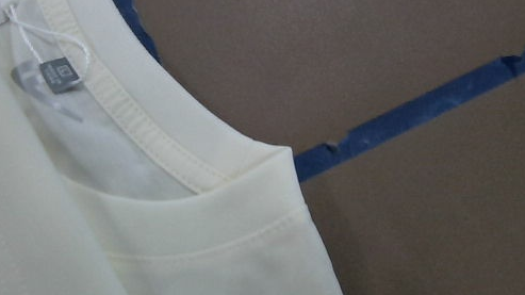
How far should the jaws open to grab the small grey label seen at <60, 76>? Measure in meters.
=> 0.012 m
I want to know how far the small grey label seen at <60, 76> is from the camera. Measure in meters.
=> 0.207 m
